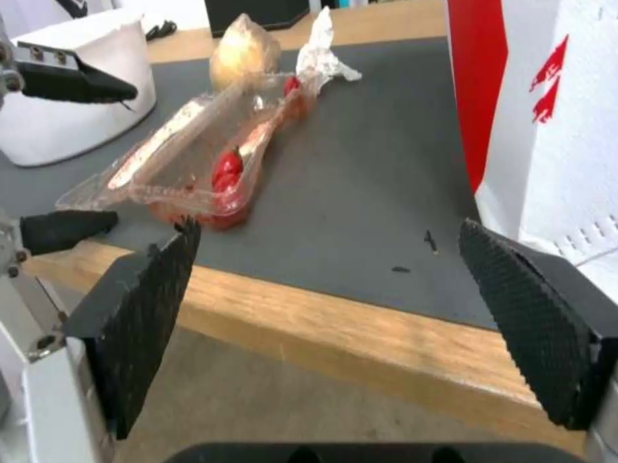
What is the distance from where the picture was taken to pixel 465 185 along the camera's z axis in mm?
232

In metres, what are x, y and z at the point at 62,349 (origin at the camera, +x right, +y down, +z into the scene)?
(-0.049, 0.018, 0.064)

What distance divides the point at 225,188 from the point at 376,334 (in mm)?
133

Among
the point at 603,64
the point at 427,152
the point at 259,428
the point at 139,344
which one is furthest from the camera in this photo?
the point at 259,428

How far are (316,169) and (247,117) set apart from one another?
12.3cm

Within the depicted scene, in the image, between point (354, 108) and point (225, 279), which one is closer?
point (225, 279)

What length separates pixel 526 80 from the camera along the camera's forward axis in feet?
0.429

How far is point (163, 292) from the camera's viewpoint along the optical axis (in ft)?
0.309

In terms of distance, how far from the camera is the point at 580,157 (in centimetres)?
12.9

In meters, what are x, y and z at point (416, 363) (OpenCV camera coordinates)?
(0.053, 0.049, 0.159)

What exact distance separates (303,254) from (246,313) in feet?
0.157

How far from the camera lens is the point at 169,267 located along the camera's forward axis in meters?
0.098

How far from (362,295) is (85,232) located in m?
0.221

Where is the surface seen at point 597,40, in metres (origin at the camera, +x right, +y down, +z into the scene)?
(0.101, -0.050, 0.113)

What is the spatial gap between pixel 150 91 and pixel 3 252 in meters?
0.281

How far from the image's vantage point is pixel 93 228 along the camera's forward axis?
0.856 ft

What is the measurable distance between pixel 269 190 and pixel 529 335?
213 mm

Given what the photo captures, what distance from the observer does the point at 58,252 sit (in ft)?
0.891

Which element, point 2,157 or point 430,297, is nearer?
point 430,297

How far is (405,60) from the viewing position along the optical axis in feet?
1.375

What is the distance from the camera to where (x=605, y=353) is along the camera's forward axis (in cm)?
7.0

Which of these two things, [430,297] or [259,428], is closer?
[430,297]

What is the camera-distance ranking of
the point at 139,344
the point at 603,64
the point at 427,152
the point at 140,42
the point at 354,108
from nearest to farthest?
the point at 139,344, the point at 603,64, the point at 427,152, the point at 354,108, the point at 140,42
